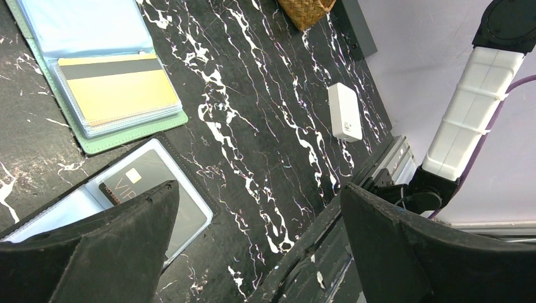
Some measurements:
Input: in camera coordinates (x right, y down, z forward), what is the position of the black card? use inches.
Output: (-4.0, 0.6, 9.3)
